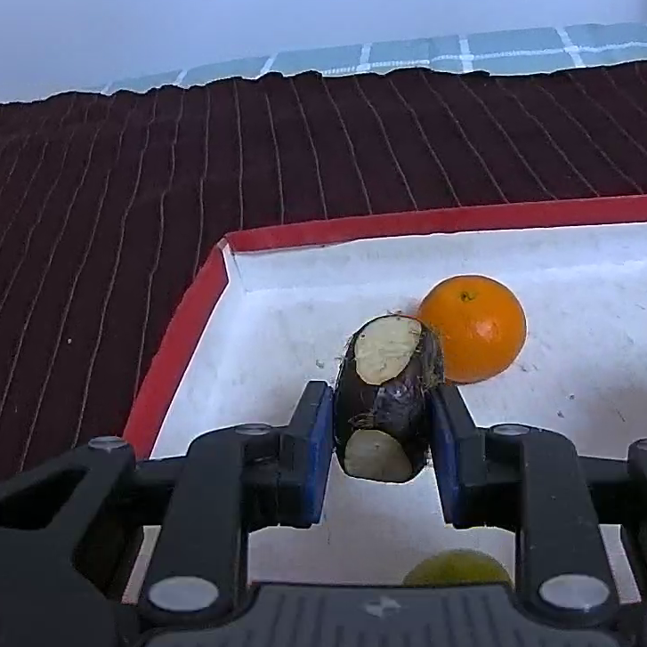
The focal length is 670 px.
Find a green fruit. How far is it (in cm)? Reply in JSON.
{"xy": [454, 567], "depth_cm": 16.2}
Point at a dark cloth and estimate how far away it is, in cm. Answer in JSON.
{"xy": [4, 319], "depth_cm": 32.8}
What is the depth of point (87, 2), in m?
0.876
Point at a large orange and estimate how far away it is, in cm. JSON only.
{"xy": [478, 319], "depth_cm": 24.2}
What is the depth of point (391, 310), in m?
0.294
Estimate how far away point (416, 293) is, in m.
0.300
